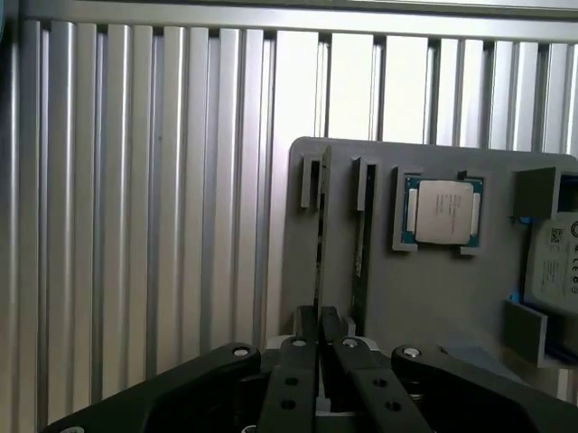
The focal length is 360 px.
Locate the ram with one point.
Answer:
[318, 262]

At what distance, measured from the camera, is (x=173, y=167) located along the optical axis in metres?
0.26

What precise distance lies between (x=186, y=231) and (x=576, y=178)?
0.834 feet

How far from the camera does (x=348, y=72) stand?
0.842ft

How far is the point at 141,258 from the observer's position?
10.13 inches

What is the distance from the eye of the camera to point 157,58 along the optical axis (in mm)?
258

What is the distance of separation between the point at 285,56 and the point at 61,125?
17.1 centimetres

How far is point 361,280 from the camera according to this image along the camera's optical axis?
0.767ft

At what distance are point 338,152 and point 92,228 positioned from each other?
18.5cm

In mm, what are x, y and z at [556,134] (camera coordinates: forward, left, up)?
(259, -198, 64)

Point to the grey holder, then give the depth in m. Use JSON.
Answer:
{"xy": [433, 289], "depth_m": 0.253}

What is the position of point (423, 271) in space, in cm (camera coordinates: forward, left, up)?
(25.2, -9.6, -3.6)

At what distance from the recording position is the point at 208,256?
0.847 feet

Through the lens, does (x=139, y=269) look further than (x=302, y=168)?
Yes

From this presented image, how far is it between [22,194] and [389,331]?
0.933 ft

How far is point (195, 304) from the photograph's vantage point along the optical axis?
0.847 feet

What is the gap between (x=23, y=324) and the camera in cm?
25.8

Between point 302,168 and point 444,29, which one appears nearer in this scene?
point 302,168

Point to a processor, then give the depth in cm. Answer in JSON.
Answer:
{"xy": [442, 212], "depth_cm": 23.7}
